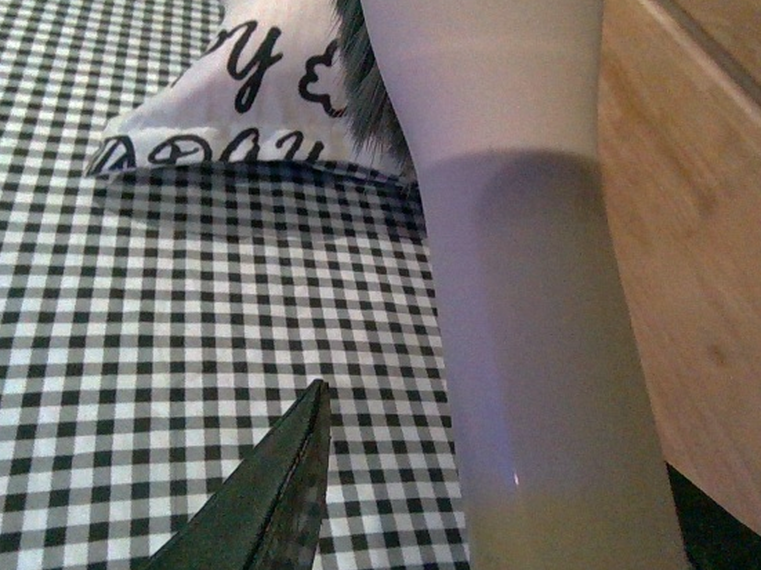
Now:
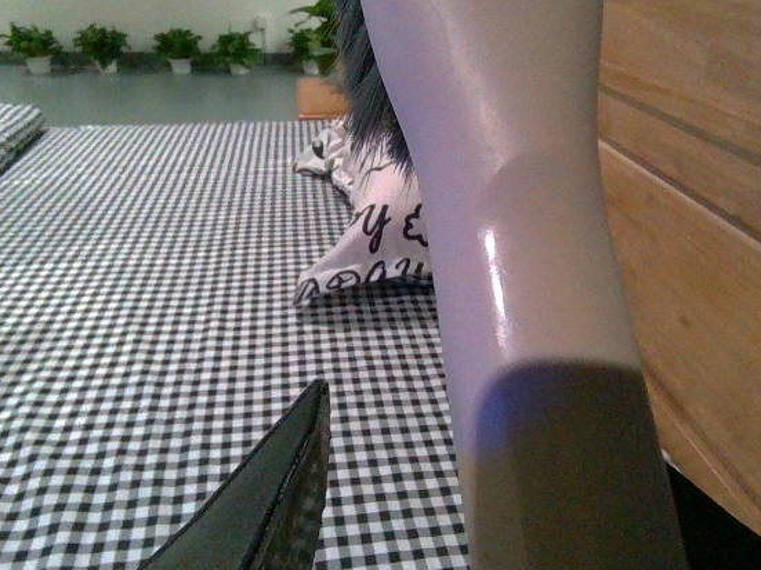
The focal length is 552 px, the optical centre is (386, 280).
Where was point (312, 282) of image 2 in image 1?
[124, 143]
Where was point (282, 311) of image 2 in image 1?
[69, 179]
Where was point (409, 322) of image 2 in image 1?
[285, 233]
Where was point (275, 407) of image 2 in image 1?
[12, 389]
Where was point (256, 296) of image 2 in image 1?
[25, 140]
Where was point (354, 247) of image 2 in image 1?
[208, 95]
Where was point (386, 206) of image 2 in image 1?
[276, 30]
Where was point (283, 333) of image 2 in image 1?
[62, 226]
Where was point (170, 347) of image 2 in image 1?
out of view
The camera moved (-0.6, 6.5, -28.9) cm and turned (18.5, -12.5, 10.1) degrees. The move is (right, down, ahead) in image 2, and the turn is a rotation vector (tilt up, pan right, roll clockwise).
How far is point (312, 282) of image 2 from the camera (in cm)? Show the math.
Same point in image 1: (124, 143)
Lens distortion: small
With the camera's turn undone = (124, 143) rotated by (-18.5, 12.5, -10.1) degrees = (260, 361)
Parallax in y = 361 - 282 = 79 px
Pixels from centre = 361 - 280 = 81 px
Depth = (focal length * move down - pixels from centre * move ahead) / parallax = (552 * 6.5 - 81 * (-28.9)) / 79 = (3588 - (-2340.9)) / 79 = 5928.9 / 79 = 75.0 cm
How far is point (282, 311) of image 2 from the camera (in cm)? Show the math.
Same point in image 1: (69, 179)
Lens distortion: small
With the camera's turn undone = (69, 179) rotated by (-18.5, 12.5, -10.1) degrees = (215, 402)
Parallax in y = 402 - 311 = 91 px
Pixels from centre = 402 - 280 = 122 px
Depth = (focal length * move down - pixels from centre * move ahead) / parallax = (552 * 6.5 - 122 * (-28.9)) / 91 = (3588 - (-3525.8)) / 91 = 7113.8 / 91 = 78.2 cm
